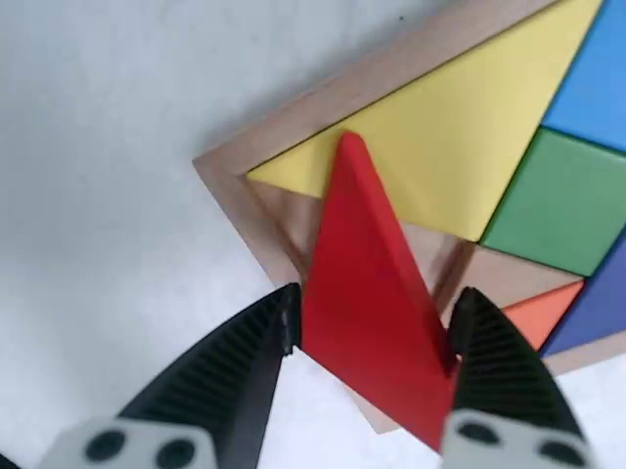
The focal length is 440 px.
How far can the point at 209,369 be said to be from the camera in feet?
0.307

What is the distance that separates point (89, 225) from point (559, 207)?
13.4cm

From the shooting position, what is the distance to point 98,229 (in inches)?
5.30

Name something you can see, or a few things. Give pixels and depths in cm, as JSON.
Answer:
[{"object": "yellow triangle", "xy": [460, 128], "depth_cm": 11.0}, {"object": "red triangle", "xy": [367, 294], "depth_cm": 11.0}, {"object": "tray", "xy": [256, 230], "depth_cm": 12.5}]

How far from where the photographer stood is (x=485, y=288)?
0.129 metres

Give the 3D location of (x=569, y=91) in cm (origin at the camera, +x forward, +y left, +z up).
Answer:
(10.4, -5.8, 3.4)

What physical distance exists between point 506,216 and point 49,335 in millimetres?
155

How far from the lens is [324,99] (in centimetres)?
10.7

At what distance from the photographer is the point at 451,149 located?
0.369ft

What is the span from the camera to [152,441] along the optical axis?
0.243 ft

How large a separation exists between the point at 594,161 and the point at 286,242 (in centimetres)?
8.3

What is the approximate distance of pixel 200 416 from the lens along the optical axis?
83 millimetres

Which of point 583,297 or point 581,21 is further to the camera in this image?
point 583,297

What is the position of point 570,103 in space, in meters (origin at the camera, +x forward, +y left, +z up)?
(0.105, -0.059, 0.031)

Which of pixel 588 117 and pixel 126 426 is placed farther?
pixel 588 117

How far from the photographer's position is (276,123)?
110mm

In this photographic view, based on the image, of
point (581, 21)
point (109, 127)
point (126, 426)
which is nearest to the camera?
point (126, 426)

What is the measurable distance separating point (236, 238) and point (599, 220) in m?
0.101
